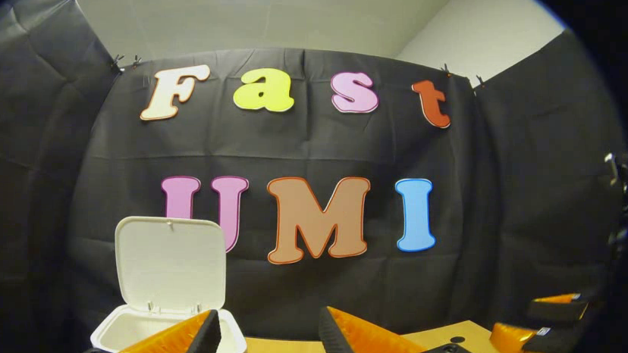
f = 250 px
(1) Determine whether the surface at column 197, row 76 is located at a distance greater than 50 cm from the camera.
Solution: yes
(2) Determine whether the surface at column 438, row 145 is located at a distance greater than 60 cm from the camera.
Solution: yes
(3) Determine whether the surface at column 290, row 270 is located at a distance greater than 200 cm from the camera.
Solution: no
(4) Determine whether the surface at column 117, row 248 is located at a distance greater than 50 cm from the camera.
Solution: no
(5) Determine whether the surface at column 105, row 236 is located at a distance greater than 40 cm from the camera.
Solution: yes
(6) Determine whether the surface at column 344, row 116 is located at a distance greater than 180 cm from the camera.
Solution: no
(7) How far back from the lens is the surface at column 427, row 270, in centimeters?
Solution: about 71.3 cm
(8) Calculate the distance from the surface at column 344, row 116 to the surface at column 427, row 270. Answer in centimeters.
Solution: about 68.0 cm
